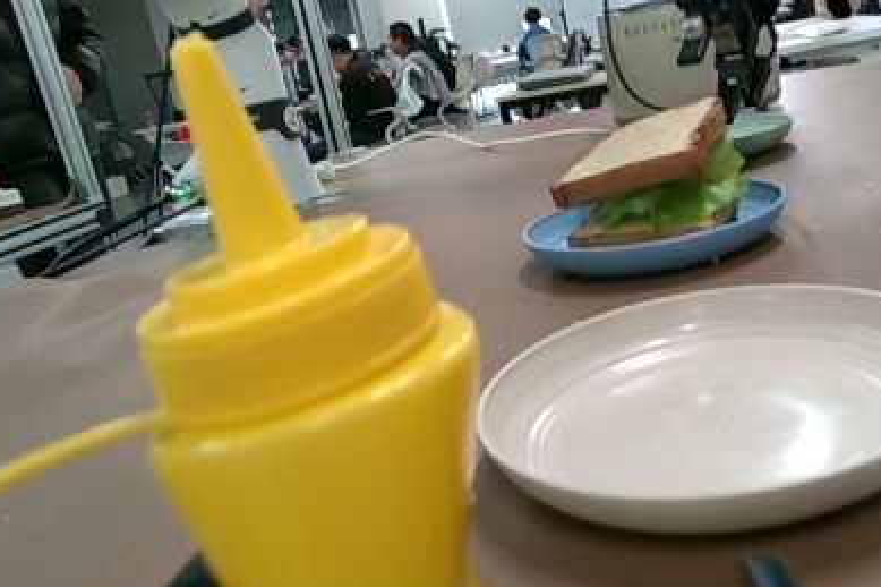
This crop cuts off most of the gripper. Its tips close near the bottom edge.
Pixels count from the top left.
Gripper tips nearest to the plate near (746, 409) or the yellow squeeze bottle?
The yellow squeeze bottle.
